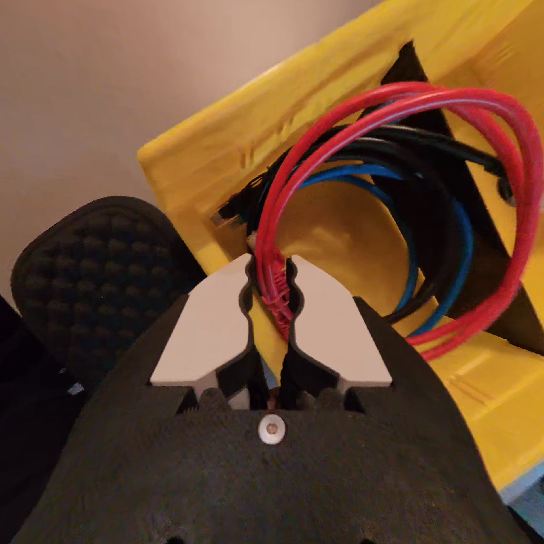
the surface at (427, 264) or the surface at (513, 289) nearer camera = The surface at (513, 289)
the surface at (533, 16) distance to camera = 6.3 inches
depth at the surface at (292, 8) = 7.1 inches
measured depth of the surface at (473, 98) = 3.8 inches
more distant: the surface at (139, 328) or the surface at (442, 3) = The surface at (139, 328)
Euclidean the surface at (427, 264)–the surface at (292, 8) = 8.9 inches
